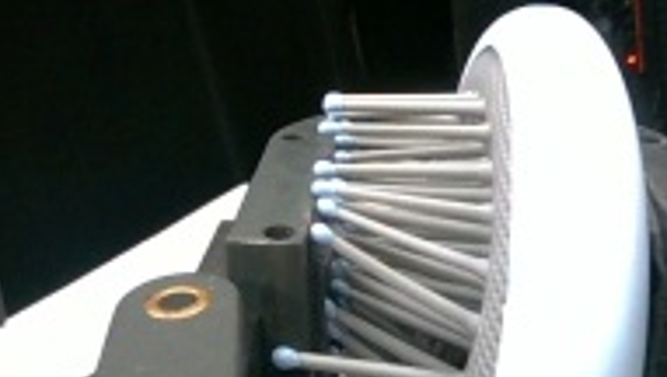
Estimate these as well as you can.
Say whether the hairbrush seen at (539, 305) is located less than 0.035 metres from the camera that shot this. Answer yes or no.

No

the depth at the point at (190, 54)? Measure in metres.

1.516 metres

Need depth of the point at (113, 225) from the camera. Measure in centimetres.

145.6 centimetres

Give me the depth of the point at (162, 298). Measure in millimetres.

76 millimetres

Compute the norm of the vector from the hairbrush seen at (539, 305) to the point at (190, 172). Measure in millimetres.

1519 millimetres

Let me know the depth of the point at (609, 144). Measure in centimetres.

7.8 centimetres

